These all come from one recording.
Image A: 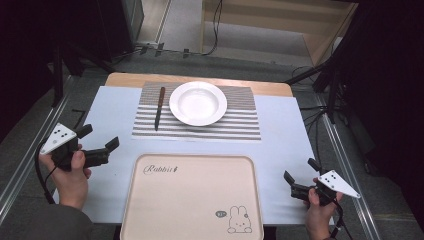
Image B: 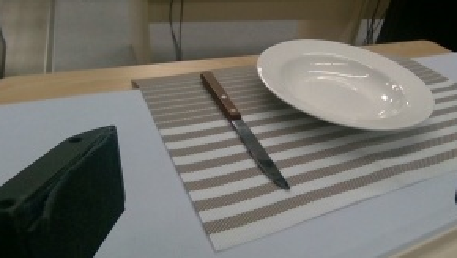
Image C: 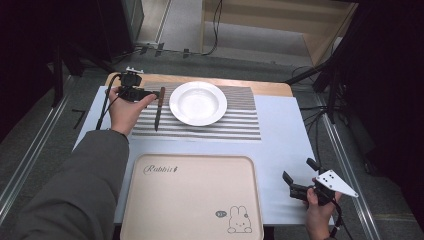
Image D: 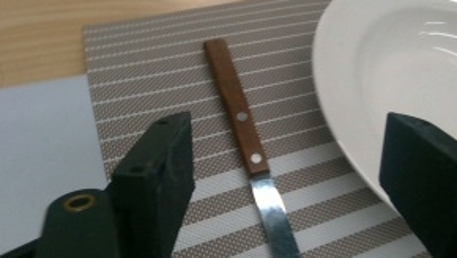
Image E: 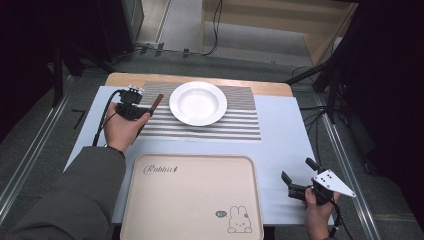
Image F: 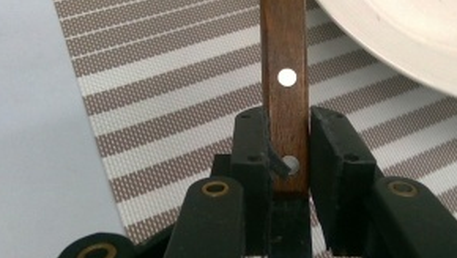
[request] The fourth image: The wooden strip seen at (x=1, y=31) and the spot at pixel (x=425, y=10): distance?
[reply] 0.310 metres.
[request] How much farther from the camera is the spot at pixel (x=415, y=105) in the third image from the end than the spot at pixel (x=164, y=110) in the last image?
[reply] 0.052 metres.
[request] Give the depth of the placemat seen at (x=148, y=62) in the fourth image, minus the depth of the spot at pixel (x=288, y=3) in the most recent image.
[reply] 0.132 metres.
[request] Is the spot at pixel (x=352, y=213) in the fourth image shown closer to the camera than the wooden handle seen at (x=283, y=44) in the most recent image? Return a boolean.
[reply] False
